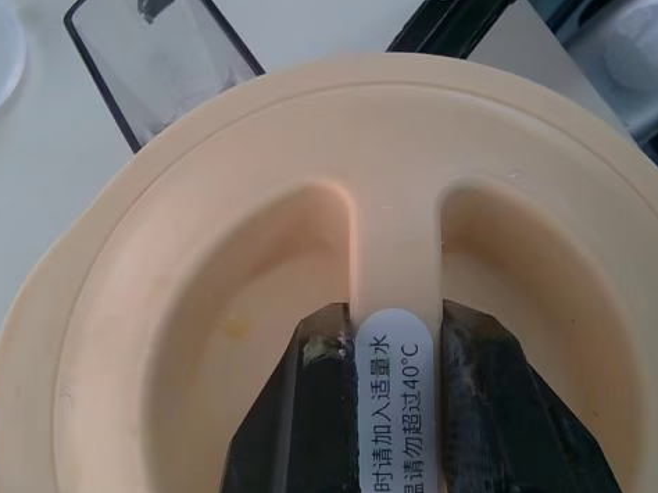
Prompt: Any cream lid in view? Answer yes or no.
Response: Yes.

